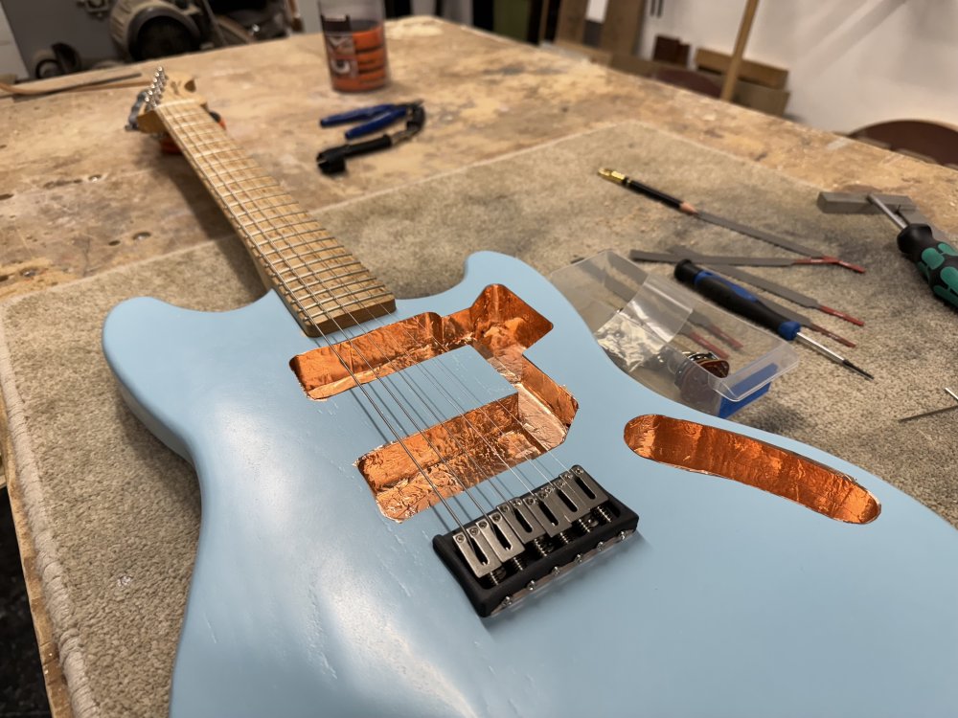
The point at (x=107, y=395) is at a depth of 45 cm.
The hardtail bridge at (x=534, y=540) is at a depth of 32 cm.
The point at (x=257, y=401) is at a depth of 38 cm.
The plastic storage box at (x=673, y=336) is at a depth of 48 cm.
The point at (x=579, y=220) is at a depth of 62 cm.
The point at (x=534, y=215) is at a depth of 63 cm.
